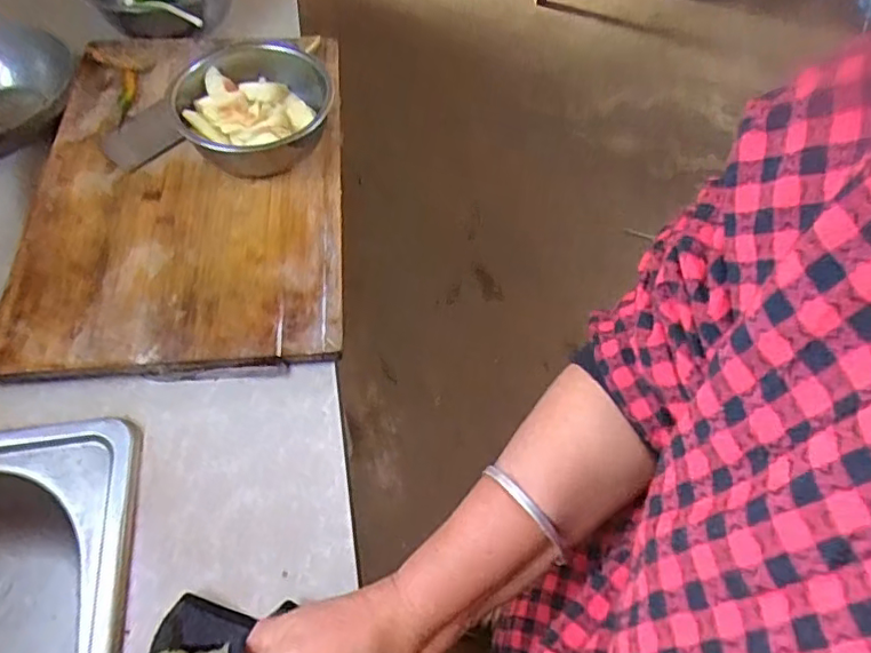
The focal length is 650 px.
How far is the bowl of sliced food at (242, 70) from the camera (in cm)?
70.8
